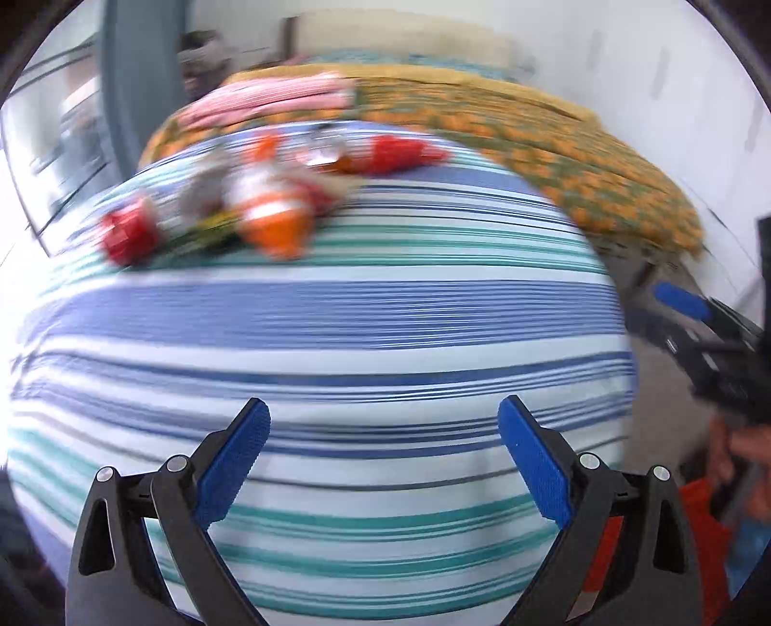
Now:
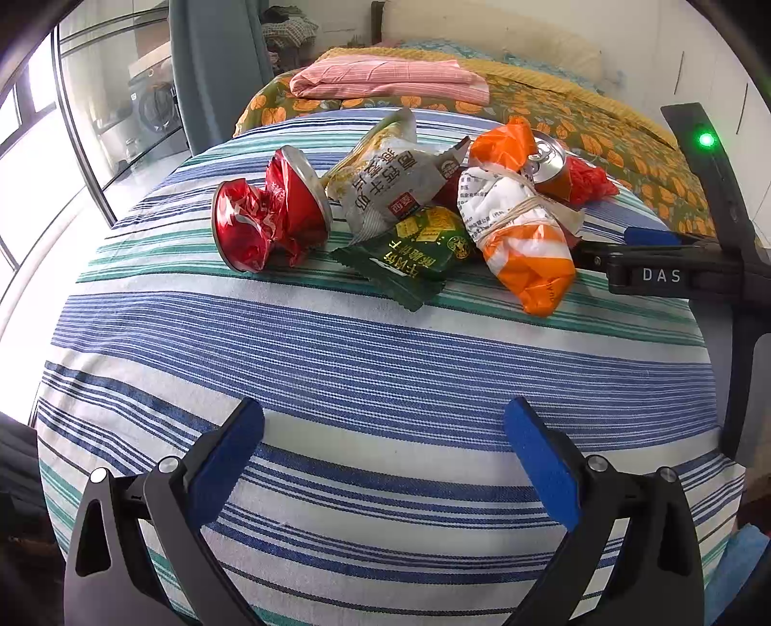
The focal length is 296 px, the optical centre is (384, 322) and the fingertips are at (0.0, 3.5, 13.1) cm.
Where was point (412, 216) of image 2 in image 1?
[220, 212]
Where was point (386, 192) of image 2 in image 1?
[196, 201]
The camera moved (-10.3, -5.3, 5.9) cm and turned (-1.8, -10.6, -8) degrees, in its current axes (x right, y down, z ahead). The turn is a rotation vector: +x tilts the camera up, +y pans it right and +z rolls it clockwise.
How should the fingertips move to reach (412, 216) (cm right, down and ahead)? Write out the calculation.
Same point in image 1: (220, 212)
Lens distortion: too large to triangulate
Estimated depth ≈ 16.4 cm
Right of the camera ≈ 1.6 cm
Down from the camera ≈ -6.2 cm
From the fingertips = (right, down, depth) − fingertips = (1.6, -6.2, 16.4) − (0.0, 3.5, 13.1) = (1.6, -9.7, 3.3) cm
Between the fingers? no
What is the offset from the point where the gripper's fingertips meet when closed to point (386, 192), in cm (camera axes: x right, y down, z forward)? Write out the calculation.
Same point in image 1: (196, 201)
Lens distortion: too large to triangulate
Estimated depth ≈ 15.3 cm
Right of the camera ≈ 0.1 cm
Down from the camera ≈ -7.2 cm
From the fingertips = (right, down, depth) − fingertips = (0.1, -7.2, 15.3) − (0.0, 3.5, 13.1) = (0.1, -10.7, 2.2) cm
Between the fingers? no
